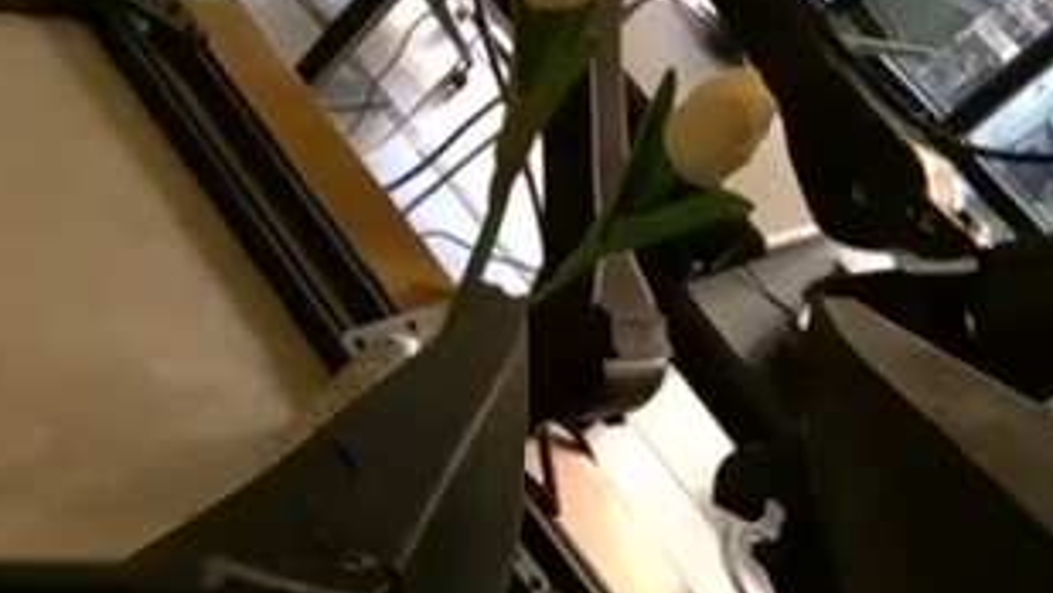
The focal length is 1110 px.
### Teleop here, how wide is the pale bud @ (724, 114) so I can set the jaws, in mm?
42

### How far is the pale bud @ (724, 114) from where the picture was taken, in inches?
15.2

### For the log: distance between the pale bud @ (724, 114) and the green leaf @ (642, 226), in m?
0.059

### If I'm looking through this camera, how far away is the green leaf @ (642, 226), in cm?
42.0

